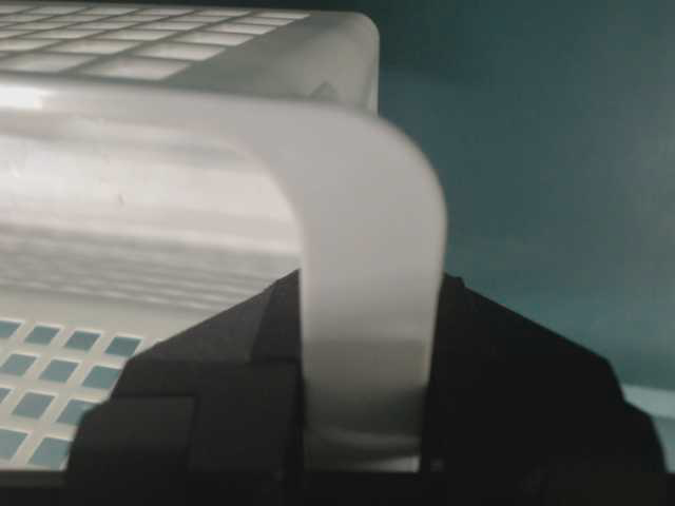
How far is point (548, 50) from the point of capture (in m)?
0.188

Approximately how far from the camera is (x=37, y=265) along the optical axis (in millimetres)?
243

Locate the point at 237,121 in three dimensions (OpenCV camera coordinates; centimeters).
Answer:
(-1.2, -1.7, 8.4)

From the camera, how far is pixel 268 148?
0.085 meters

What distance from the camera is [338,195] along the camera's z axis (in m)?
0.087

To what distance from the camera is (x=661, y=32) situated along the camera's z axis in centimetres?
18.0

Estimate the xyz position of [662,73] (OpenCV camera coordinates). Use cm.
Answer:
(8.9, -5.1, 18.6)

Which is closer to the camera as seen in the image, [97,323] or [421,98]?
[421,98]

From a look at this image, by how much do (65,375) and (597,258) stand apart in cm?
17.5

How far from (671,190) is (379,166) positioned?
0.150m

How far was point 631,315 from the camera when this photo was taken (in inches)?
8.89

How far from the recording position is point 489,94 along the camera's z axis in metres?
0.198

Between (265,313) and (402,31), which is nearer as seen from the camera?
(265,313)

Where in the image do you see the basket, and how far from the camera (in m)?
(358, 190), 0.086 m

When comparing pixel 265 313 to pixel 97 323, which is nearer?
pixel 265 313

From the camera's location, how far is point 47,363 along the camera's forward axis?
22.6 centimetres

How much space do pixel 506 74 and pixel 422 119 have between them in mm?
27
